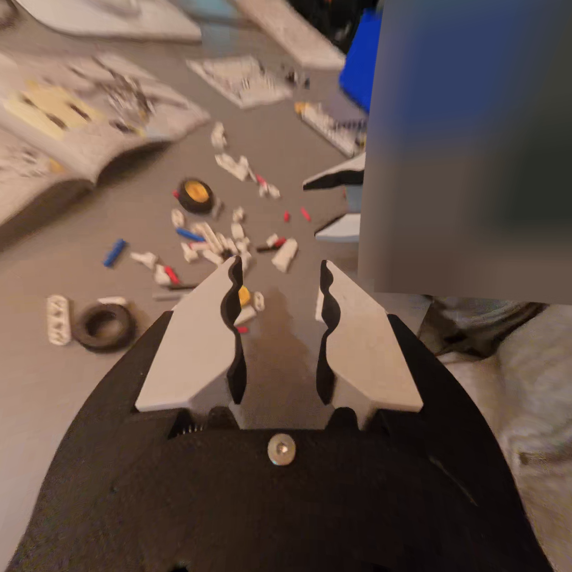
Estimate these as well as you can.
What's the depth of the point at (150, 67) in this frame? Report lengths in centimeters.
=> Roughly 30.1 centimeters
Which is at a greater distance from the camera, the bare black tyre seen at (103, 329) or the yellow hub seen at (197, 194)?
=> The yellow hub
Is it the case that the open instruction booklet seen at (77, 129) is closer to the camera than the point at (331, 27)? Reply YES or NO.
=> YES
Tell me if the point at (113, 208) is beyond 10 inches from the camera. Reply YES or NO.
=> NO
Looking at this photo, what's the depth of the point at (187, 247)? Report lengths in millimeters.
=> Roughly 200 millimeters
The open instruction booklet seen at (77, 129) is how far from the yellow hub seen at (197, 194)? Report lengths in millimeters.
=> Roughly 98 millimeters
